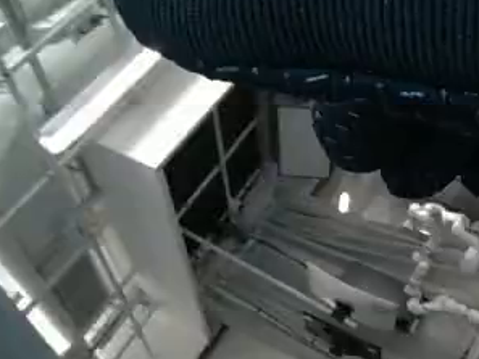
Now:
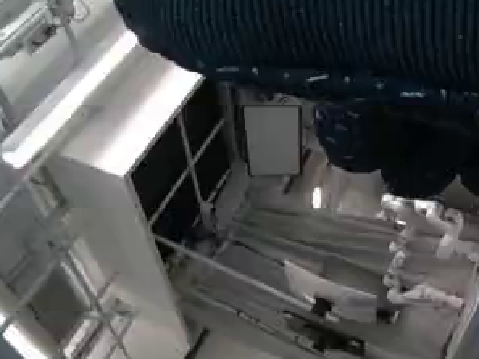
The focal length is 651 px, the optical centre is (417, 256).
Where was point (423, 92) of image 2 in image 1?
on the gripper
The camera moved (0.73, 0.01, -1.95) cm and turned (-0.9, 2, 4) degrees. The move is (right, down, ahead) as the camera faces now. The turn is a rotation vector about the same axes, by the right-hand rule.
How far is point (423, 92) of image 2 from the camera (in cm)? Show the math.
Same point in image 1: it moves with the camera, so can't triangulate
Depth by eye ≈ 10.0 cm
